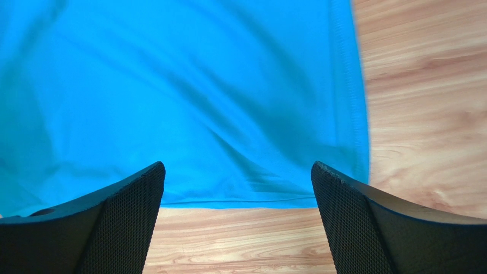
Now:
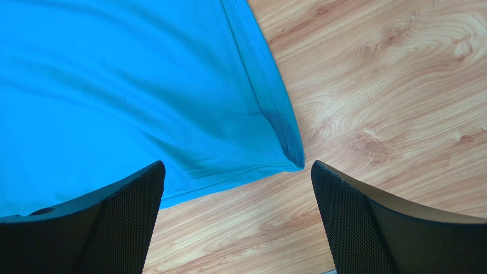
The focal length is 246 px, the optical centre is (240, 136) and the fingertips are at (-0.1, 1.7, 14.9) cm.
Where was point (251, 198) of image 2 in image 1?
[303, 221]
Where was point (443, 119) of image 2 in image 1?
out of view
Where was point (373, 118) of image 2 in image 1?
[450, 182]
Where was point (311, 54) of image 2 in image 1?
[406, 104]
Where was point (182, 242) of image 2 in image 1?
[222, 243]
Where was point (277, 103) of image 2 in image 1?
[357, 142]
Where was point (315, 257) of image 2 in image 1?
out of view
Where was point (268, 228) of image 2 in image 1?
[310, 253]
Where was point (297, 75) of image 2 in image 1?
[385, 121]
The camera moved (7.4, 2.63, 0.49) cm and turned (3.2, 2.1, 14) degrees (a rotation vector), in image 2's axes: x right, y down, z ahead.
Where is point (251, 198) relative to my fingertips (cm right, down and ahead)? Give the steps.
In image 1: (303, 221)
Lens distortion: small
Corrected for the turn = (303, 221) rotated by (-3.2, -2.1, -14) degrees = (315, 219)
Disparity in x = 315 - 251 = 64 px
Pixels from centre = 315 - 240 = 75 px
Depth = (focal length * move right - pixels from centre * move ahead) / disparity = (246 * 7.4 - 75 * 0.49) / 64 = (1820.4 - 36.75) / 64 = 1783.65 / 64 = 27.9 cm
Right of the camera = (x - centre x) * depth / focal length = (251 - 240) * 27.9 / 246 = 1.2 cm
Down from the camera = (y - centre y) * depth / focal length = (198 - 136) * 27.9 / 246 = 7.0 cm
Offset = (right, down, depth) - fingertips = (1.2, 7.0, 27.9) - (-0.1, 1.7, 14.9) = (1.3, 5.3, 13.0) cm
Between the fingers? no
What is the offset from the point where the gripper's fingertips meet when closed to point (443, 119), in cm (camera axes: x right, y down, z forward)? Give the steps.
In image 1: out of view, so can't triangulate
Depth by eye: about 23.3 cm
Right of the camera: about 19.5 cm
Down from the camera: about -1.6 cm
Offset = (right, down, depth) - fingertips = (19.5, -1.6, 23.3) - (-0.1, 1.7, 14.9) = (19.6, -3.3, 8.4) cm
Between the fingers? no
